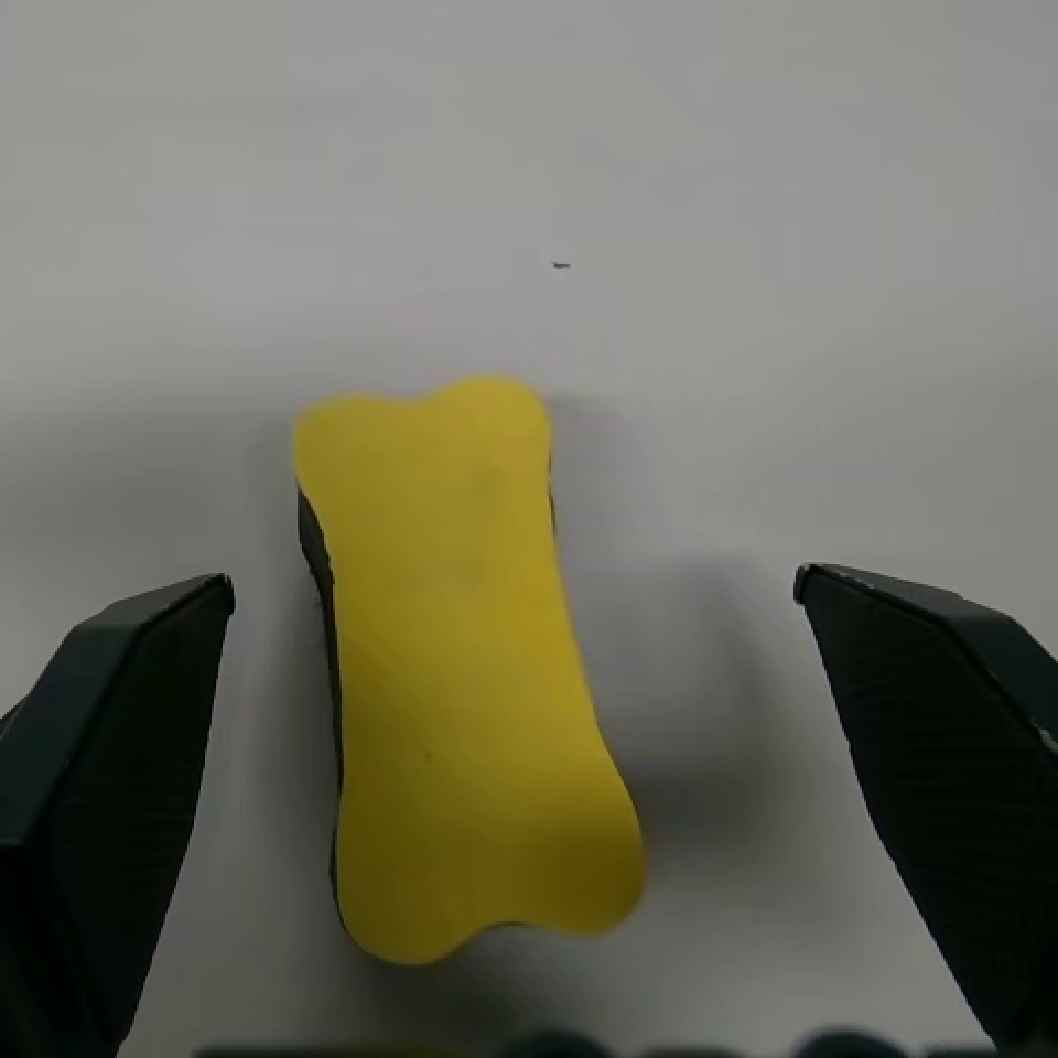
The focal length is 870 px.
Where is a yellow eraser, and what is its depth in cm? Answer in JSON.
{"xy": [486, 814], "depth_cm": 9.4}
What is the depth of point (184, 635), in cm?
8.4
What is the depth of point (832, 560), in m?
0.123
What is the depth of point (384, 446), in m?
0.112
